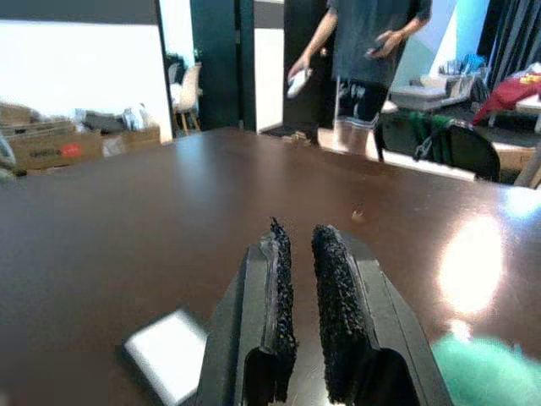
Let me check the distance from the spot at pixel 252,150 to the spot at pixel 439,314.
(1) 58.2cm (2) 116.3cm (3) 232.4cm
(1) 58.2cm

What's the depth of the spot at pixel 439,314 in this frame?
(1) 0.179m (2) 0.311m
(2) 0.311m

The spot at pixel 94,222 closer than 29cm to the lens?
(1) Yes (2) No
(2) No

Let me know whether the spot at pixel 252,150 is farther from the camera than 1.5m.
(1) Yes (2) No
(2) No

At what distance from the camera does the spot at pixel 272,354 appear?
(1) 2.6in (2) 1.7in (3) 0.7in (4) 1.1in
(1) 2.6in

